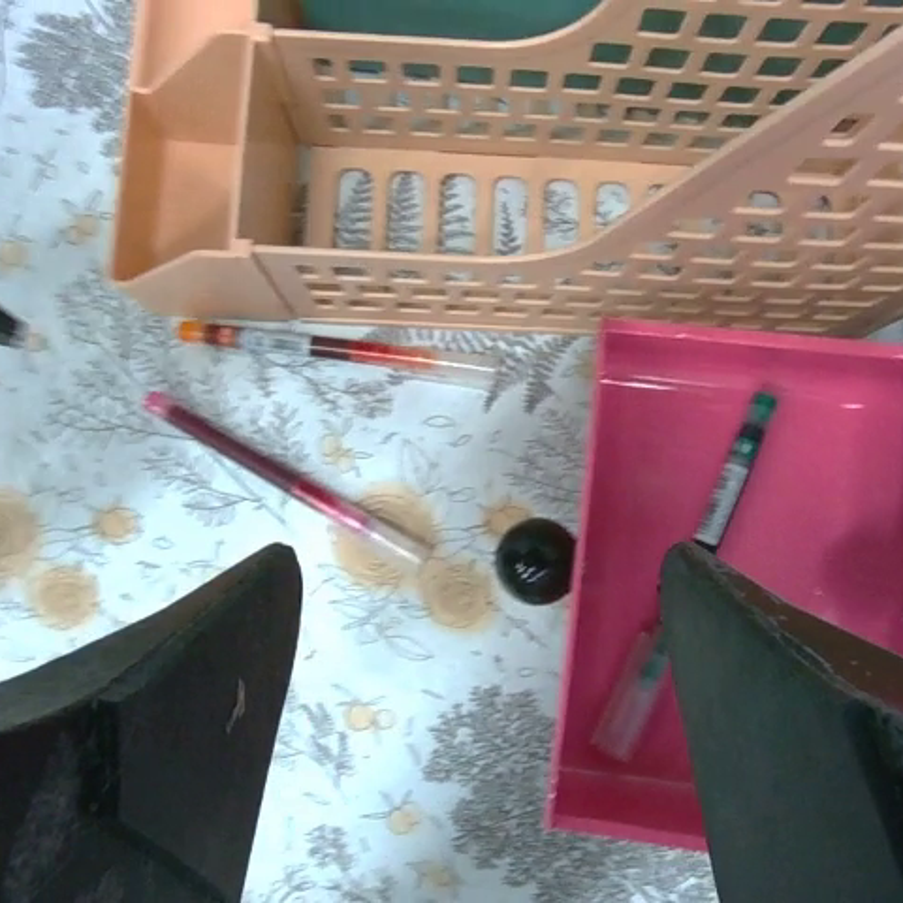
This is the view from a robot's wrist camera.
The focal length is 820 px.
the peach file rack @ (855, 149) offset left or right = Right by 0.09 m
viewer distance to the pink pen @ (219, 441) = 0.35 m
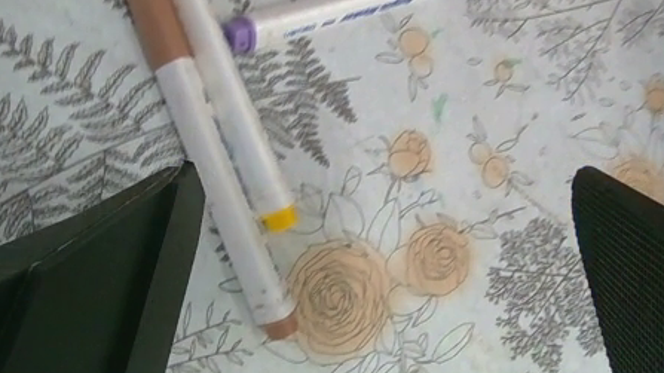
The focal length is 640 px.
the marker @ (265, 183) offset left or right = Left by 0.04 m
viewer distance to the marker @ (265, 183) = 0.20 m
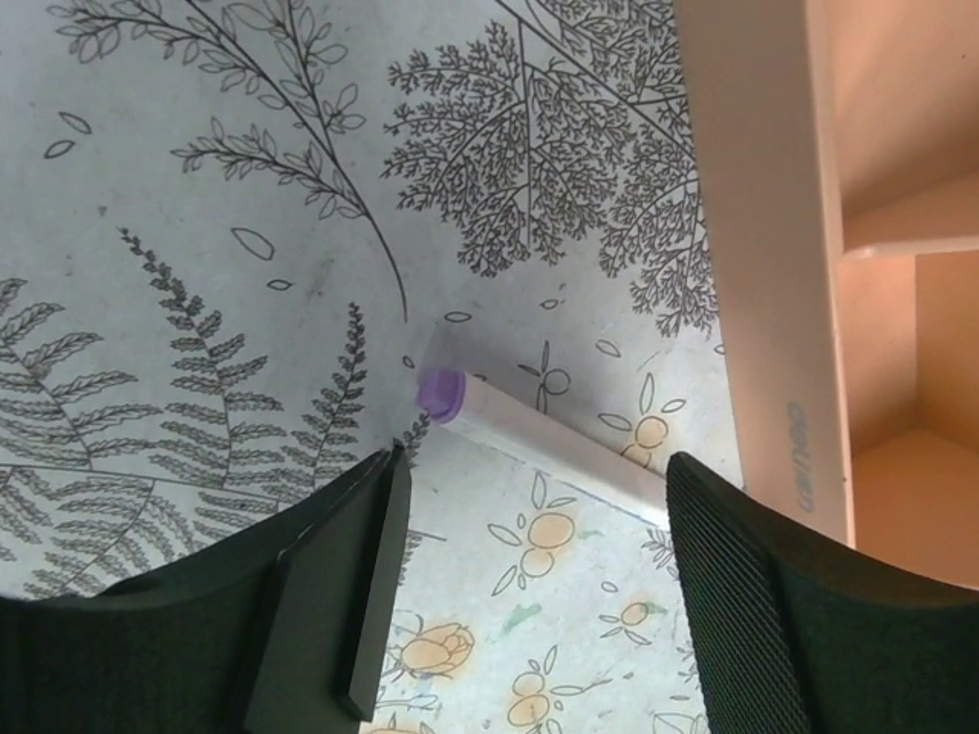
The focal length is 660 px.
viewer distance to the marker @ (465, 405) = 0.14 m
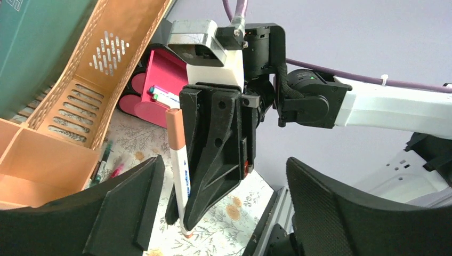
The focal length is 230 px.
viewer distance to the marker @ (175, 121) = 0.17 m
